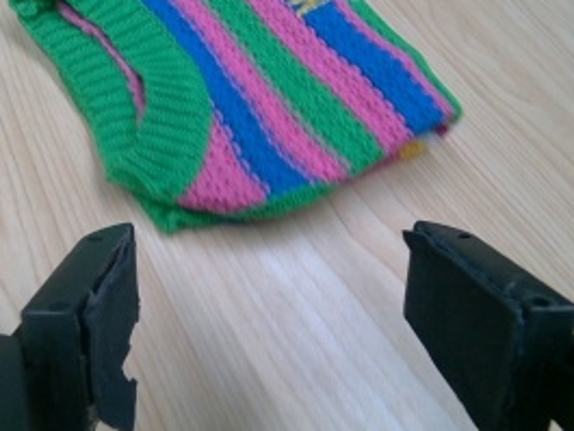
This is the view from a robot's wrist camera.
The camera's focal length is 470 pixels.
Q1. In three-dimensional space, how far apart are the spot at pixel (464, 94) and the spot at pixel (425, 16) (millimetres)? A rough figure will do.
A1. 53 mm

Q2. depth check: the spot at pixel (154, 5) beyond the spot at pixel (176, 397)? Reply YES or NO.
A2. YES

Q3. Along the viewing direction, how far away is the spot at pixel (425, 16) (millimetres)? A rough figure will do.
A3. 254 mm

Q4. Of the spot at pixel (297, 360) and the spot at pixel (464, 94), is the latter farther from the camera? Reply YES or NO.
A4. YES

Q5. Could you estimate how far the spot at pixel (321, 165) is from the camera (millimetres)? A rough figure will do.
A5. 176 mm

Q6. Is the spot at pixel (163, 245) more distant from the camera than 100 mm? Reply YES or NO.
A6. YES

